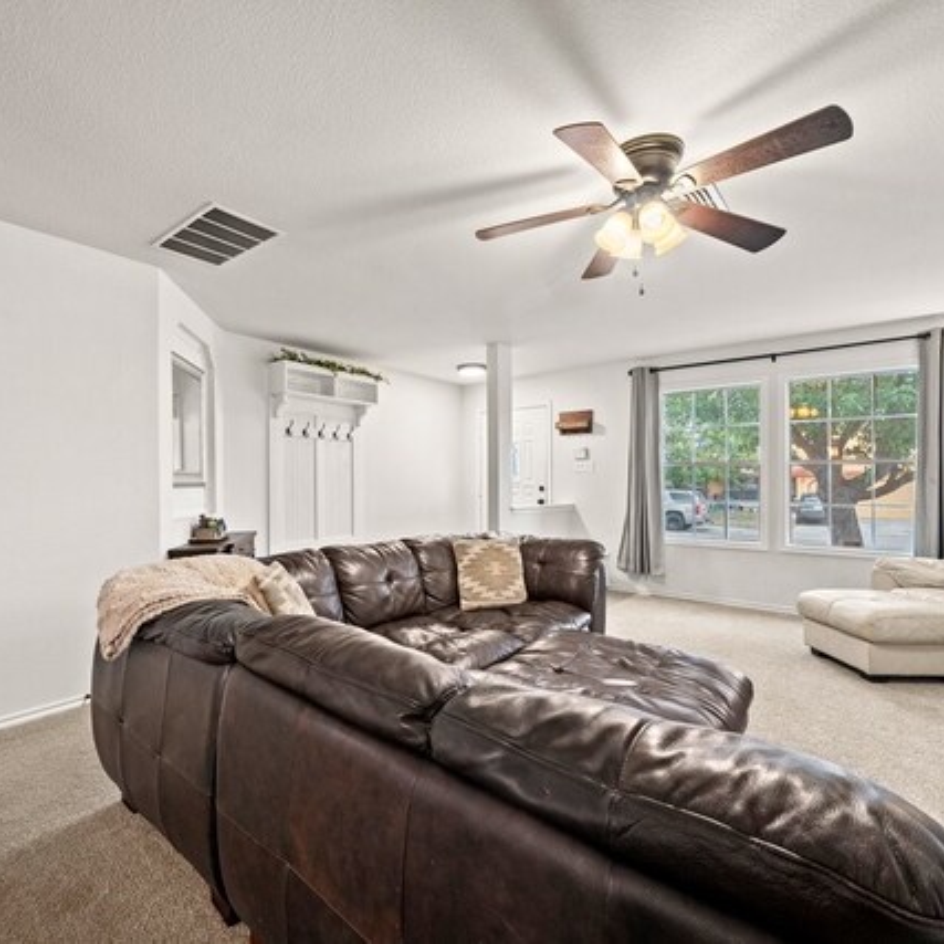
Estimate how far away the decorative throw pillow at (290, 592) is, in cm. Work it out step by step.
Endpoints: (272, 562), (301, 615)
Real span ≈ 23.3 cm
Span in the image = √((301 - 272)² + (615 - 562)²) = 60 px
Focal length ≈ 570 px
Distance from the camera = focal length · real span / span in the image = 570 · 23.3 / 60 = 221.3 cm
